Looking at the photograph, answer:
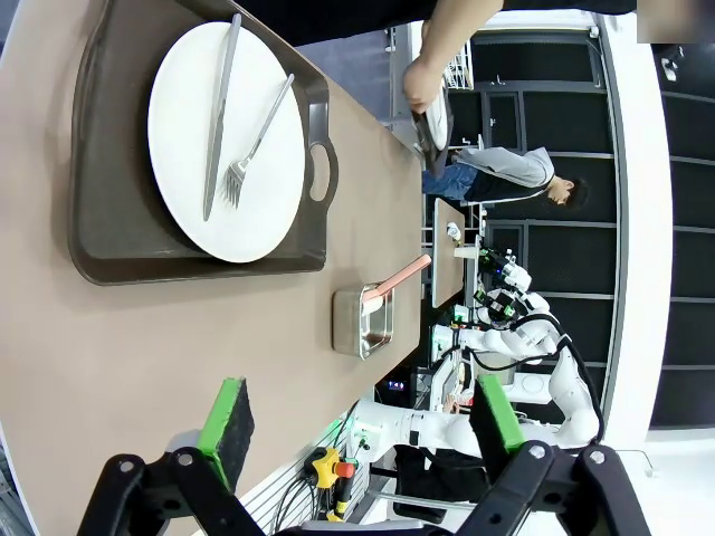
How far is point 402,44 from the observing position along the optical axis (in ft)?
3.947

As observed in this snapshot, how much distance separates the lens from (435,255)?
2064 millimetres

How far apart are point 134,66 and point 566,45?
17.074 ft

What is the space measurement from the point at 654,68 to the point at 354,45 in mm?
3575

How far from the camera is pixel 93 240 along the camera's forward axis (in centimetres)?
26.4

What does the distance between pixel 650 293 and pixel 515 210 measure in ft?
6.251

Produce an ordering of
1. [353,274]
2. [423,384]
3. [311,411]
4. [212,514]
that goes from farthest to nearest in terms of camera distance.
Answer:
[423,384] > [353,274] > [311,411] > [212,514]

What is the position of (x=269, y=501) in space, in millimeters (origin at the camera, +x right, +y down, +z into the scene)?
(-181, 479, 748)

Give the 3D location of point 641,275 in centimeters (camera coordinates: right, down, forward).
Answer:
(321.6, 0.7, 376.5)

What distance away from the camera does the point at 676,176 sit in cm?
351.7

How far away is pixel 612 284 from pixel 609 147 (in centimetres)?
160.6

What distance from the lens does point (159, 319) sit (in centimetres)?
33.2

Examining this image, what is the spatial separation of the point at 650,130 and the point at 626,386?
2996mm

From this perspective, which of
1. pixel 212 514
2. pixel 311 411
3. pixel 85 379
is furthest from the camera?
pixel 311 411

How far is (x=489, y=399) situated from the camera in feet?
0.426

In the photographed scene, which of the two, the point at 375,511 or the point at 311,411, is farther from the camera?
the point at 375,511

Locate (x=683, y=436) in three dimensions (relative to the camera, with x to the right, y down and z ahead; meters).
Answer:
(4.259, 2.101, 3.715)

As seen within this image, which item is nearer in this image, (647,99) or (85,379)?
(85,379)

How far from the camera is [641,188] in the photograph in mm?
3639

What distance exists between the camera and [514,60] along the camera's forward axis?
13.634 ft

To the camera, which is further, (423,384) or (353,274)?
(423,384)

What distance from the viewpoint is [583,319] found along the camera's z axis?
432.5 centimetres

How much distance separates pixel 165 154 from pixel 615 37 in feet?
16.931
